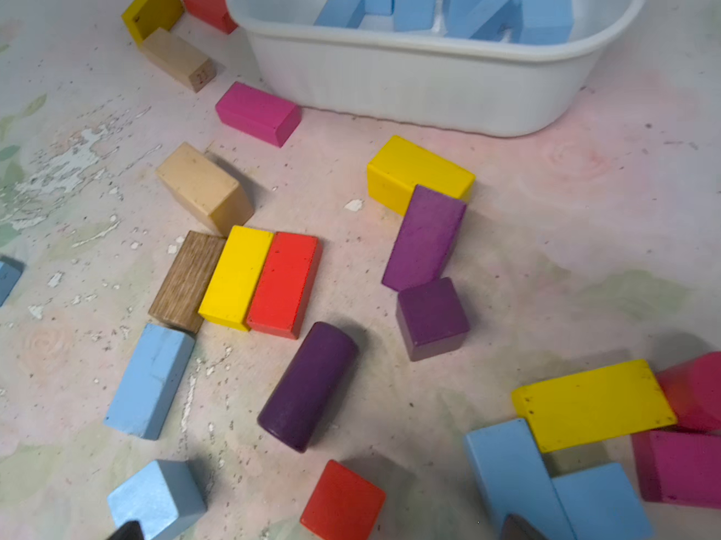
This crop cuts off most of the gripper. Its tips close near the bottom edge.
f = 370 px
Prompt: Checking alignment with the blue brick located at 138,411: does the arm go left or right?
Response: For alignment with the blue brick located at 138,411, the direction of travel is left.

Prompt: can u tell if the yellow rectangular brick located at 609,402 is left or right of gripper
Response: In this image, the yellow rectangular brick located at 609,402 sits on the gripper's right.

Prompt: lateral offset of the purple wooden cylinder located at 291,413 from the gripper fingers?
Response: Lining my fingers up with the purple wooden cylinder located at 291,413 takes a sideways move of 0.5 in to the left.

Prompt: Approach-axis distance from fingertips to the yellow rectangular brick located at 609,402, please.
Response: Depth-wise, along the approach, the yellow rectangular brick located at 609,402 lies in front of the fingers by 3.1 in.

Prompt: How far away along the pointing direction is the purple wooden cylinder located at 291,413 from the gripper fingertips?
Response: In the gripper's forward direction, the gap from the tips to the purple wooden cylinder located at 291,413 measures 3.2 in.

